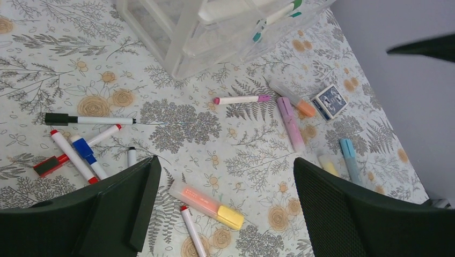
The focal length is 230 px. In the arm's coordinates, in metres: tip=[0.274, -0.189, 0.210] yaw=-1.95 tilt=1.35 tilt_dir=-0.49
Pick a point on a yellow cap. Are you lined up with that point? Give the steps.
Yellow cap: pixel (230, 217)
Where the gripper would land, going straight down: (161, 201)
Error right in the image ≈ 0.096 m
Error up in the image ≈ -0.018 m
Image right, in the arm's axes = (cos(yaw), sin(yaw)) = (cos(-1.95), sin(-1.95)) = (-0.370, -0.929)
Image up, in the arm's axes = (-sin(yaw), cos(yaw)) = (0.929, -0.370)
Move = error right × image right + error up × image up = 0.096 × (-0.370, -0.929) + (-0.018) × (0.929, -0.370) = (-0.052, -0.083) m
Goal = tip + move = (0.274, -0.189) + (-0.052, -0.083) = (0.222, -0.272) m
Distance to move = √((-0.052)² + (-0.083)²) = 0.098 m
Lined up (within 0.02 m)? 0.098 ≥ 0.02, so no
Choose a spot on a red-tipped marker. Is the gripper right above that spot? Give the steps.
Red-tipped marker: pixel (193, 230)
Where the gripper would land, going straight down: (161, 201)
Error right in the image ≈ 0.045 m
Error up in the image ≈ -0.035 m
Image right, in the arm's axes = (cos(yaw), sin(yaw)) = (cos(-1.95), sin(-1.95)) = (-0.370, -0.929)
Image up, in the arm's axes = (-sin(yaw), cos(yaw)) = (0.929, -0.370)
Move = error right × image right + error up × image up = 0.045 × (-0.370, -0.929) + (-0.035) × (0.929, -0.370) = (-0.049, -0.029) m
Goal = tip + move = (0.274, -0.189) + (-0.049, -0.029) = (0.225, -0.218) m
Distance to move = √((-0.049)² + (-0.029)²) = 0.057 m
Lined up (within 0.02 m)? 0.057 ≥ 0.02, so no
